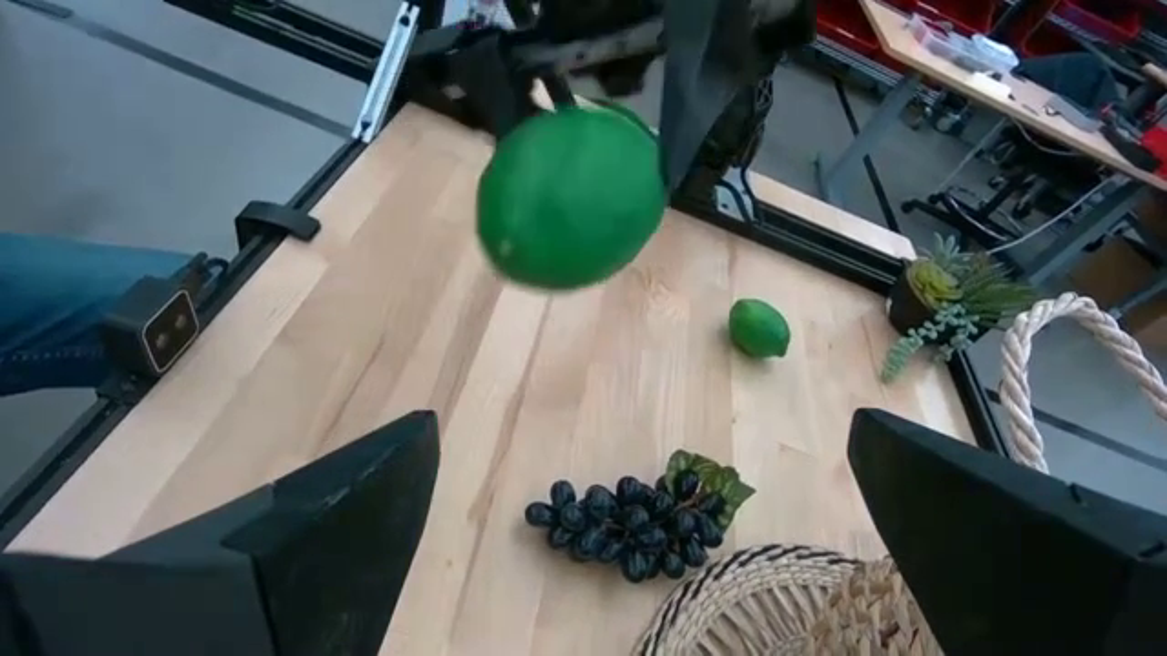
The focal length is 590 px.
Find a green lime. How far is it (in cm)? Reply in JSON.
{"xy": [573, 197], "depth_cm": 19.9}
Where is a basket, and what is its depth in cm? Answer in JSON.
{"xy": [788, 600], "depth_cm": 42.4}
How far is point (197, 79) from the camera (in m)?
1.76
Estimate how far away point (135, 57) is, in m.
1.74
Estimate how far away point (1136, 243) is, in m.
2.75
